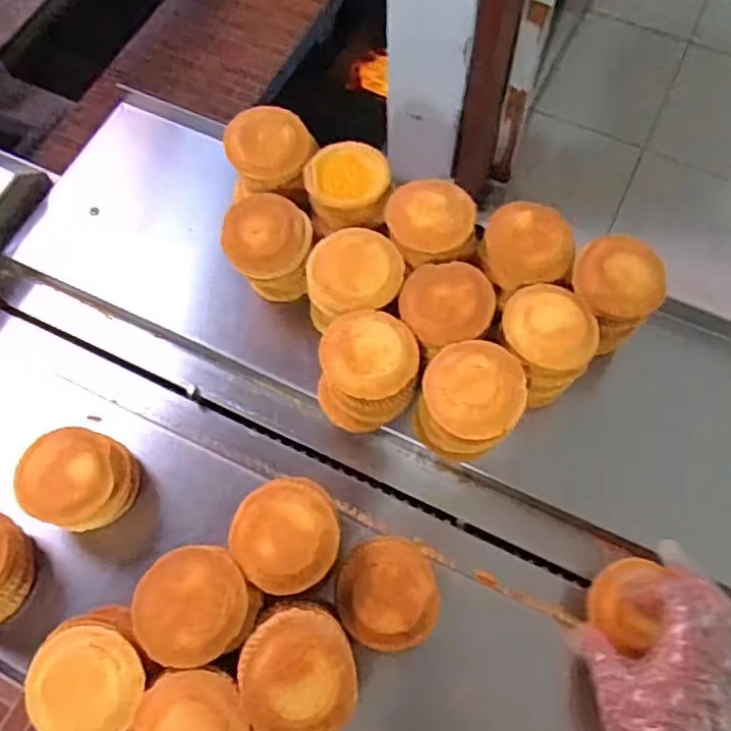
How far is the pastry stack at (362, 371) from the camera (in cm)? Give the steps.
Edges: (367, 310), (366, 433)
Actual span: about 9.7 cm
Apparent span = sqrt((367 - 366)^2 + (433 - 310)^2) = 123 px
Focal length: about 670 px
Distance from the camera = focal length * actual span / apparent span = 670 * 9.7 / 123 = 52.8 cm
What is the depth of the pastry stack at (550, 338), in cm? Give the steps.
Edges: (541, 284), (541, 407)
Actual span: about 9.8 cm
Apparent span = 407 - 284 = 123 px
Distance from the camera = focal length * actual span / apparent span = 670 * 9.8 / 123 = 53.4 cm
